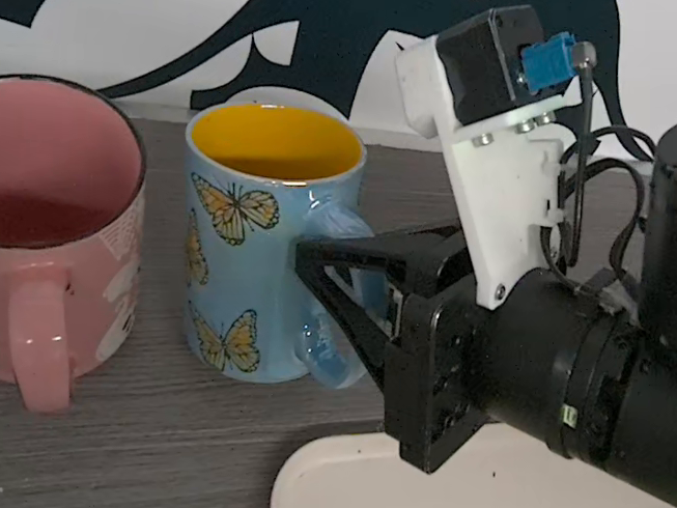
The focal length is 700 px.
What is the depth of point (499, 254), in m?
0.241
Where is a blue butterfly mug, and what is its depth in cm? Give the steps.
Location: (265, 247)
Edge pixels: (277, 104), (279, 381)
Span in the image = sqrt((279 - 277)**2 + (381 - 104)**2) = 277 px
Real span ~ 12.6 cm
Distance = focal length * real span / span in the image = 700 * 12.6 / 277 = 31.8 cm
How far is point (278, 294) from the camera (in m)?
0.308
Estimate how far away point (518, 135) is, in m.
0.241
